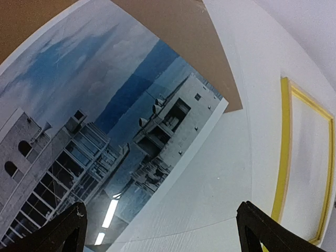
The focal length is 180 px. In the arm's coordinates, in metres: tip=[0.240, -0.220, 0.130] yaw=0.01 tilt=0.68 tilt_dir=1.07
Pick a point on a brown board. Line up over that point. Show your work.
Brown board: pixel (178, 42)
Going straight down, the gripper lands at: (124, 178)
Error right in the image ~ 0.077 m
Error up in the image ~ 0.205 m
Image right, in the arm's axes = (cos(yaw), sin(yaw)) = (cos(0.01), sin(0.01)) = (1.000, 0.010)
Image up, in the arm's axes = (-sin(yaw), cos(yaw)) = (-0.010, 1.000)
Move = error right * image right + error up * image up = 0.077 * (1.000, 0.010) + 0.205 * (-0.010, 1.000) = (0.075, 0.206) m
Target = tip + move = (0.240, -0.220) + (0.075, 0.206) = (0.315, -0.014) m
Distance to move = sqrt(0.075**2 + 0.206**2) = 0.219 m
Lined up before the move (within 0.02 m)? 0.219 >= 0.02, so no
